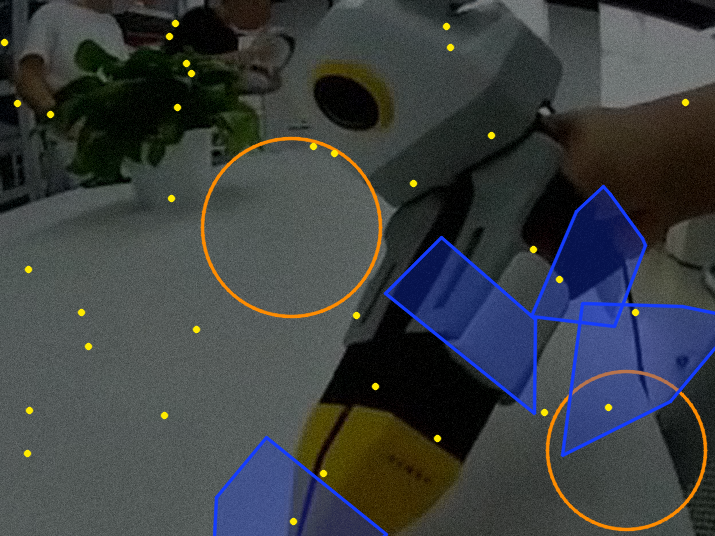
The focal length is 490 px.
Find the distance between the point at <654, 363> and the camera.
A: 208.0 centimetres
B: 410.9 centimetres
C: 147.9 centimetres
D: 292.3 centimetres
A

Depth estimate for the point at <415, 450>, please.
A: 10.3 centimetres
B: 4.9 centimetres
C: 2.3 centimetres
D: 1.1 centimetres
A

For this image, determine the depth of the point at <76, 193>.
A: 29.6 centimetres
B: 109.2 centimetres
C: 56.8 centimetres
B

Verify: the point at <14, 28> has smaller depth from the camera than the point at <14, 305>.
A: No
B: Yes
A

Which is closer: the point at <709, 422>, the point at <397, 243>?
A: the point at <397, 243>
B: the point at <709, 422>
A

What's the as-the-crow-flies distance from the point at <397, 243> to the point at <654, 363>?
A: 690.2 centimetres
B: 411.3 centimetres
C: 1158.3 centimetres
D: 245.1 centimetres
D

